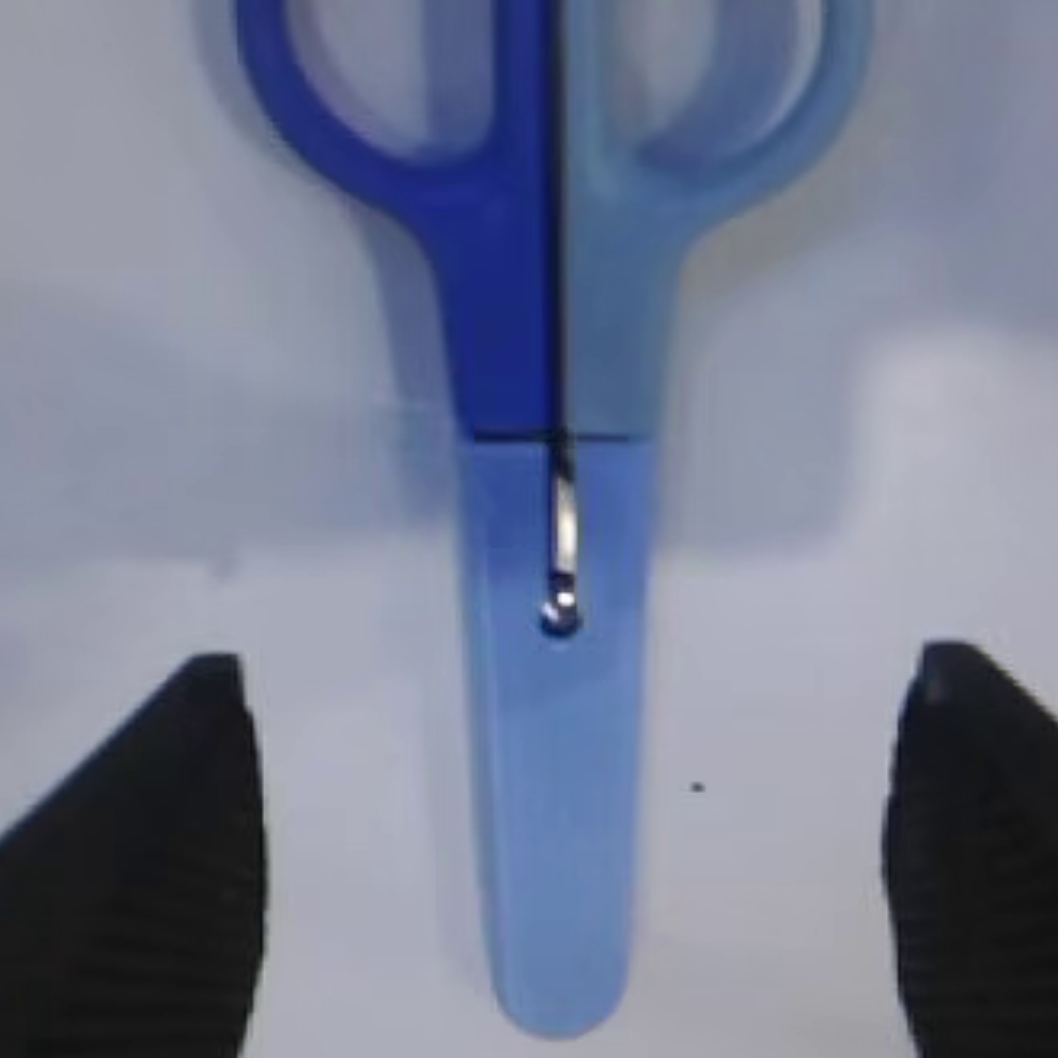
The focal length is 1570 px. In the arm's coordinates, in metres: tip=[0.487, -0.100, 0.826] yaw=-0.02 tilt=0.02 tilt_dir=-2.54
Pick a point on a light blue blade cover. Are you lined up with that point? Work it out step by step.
Light blue blade cover: pixel (559, 809)
Going straight down, the gripper lands at: (567, 512)
Offset right in the image ≈ 0.000 m
Offset up in the image ≈ -0.033 m
Image right, in the arm's axes = (cos(yaw), sin(yaw)) = (cos(-0.02), sin(-0.02)) = (1.000, -0.020)
Image up, in the arm's axes = (-sin(yaw), cos(yaw)) = (0.020, 1.000)
Move = offset right · image right + offset up · image up = 0.000 · (1.000, -0.020) + (-0.033) · (0.020, 1.000) = (-0.001, -0.033) m
Target = tip + move = (0.487, -0.100) + (-0.001, -0.033) = (0.486, -0.133) m
Distance to move = √((-0.001)² + (-0.033)²) = 0.033 m
Lined up (within 0.02 m)? 0.033 ≥ 0.02, so no
